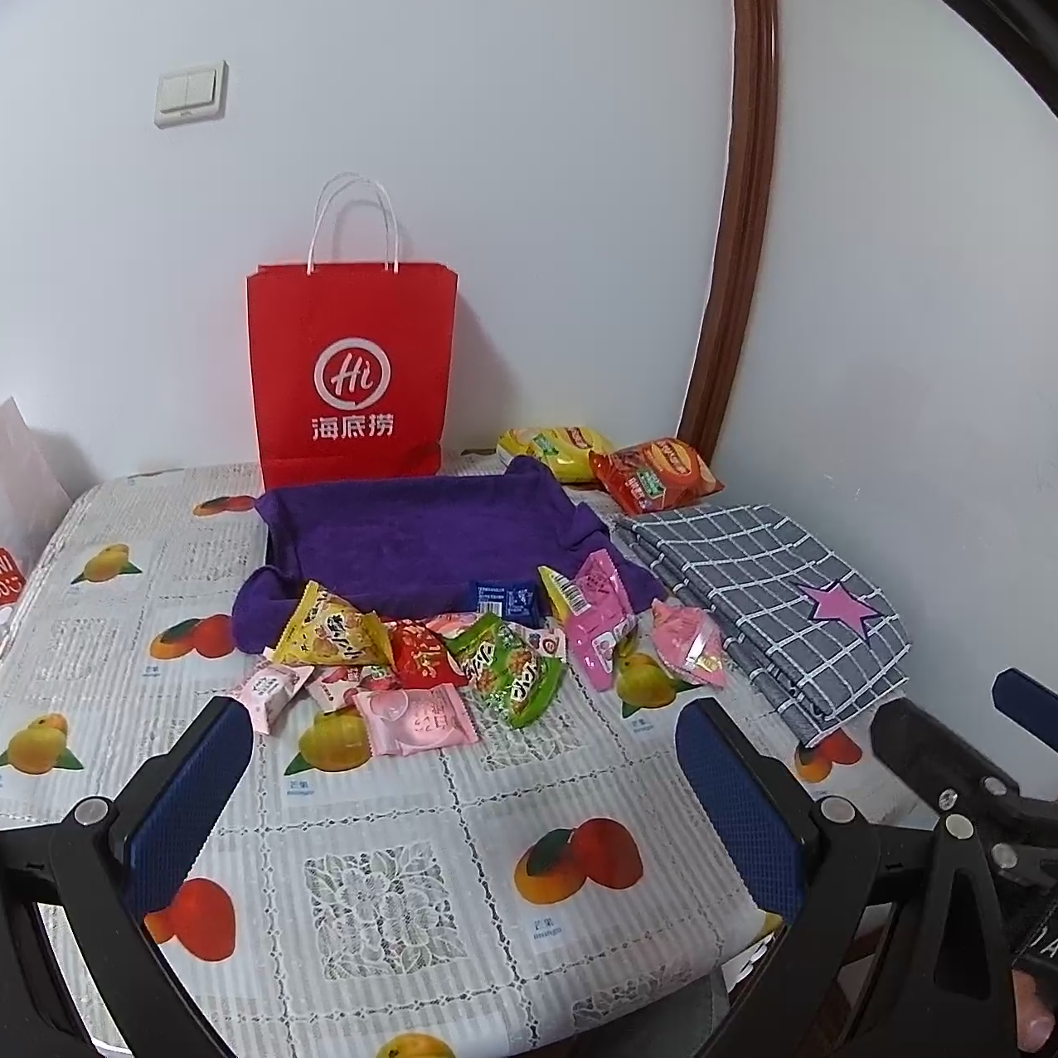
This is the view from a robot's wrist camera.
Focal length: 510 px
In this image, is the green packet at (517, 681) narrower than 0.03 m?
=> no
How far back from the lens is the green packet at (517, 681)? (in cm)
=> approximately 35.6 cm
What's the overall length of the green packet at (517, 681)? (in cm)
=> approximately 8.2 cm
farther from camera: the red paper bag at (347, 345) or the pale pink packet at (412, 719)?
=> the red paper bag
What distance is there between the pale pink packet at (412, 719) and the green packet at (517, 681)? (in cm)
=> approximately 8.0 cm
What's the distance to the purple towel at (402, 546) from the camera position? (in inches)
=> approximately 20.4 in
